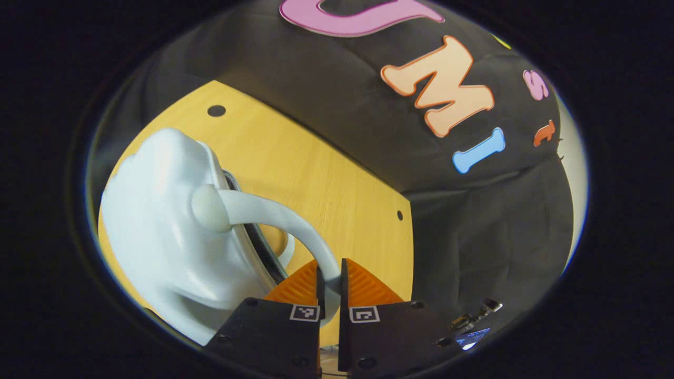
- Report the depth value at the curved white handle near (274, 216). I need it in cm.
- It's about 9.6 cm away.
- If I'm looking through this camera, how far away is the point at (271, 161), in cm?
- Close to 40.3 cm.
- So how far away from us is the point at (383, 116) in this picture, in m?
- Depth: 0.420 m.
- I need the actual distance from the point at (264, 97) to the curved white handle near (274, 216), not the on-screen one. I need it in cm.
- That's roughly 48.0 cm.
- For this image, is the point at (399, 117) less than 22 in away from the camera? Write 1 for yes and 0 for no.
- 1
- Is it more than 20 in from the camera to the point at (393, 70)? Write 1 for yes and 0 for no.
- 0
